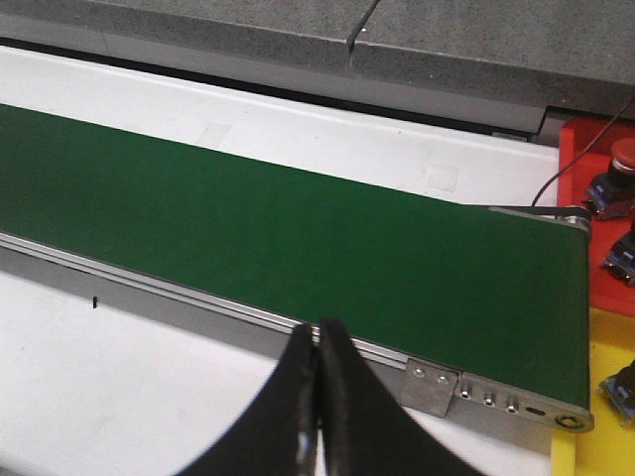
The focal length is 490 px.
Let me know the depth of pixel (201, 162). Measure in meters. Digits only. 0.457
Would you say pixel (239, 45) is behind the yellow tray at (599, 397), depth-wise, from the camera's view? Yes.
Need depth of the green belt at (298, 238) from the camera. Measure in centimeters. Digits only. 39.2
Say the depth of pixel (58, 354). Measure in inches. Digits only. 16.1
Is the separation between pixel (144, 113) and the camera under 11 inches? No.
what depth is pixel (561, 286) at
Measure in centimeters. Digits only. 35.6
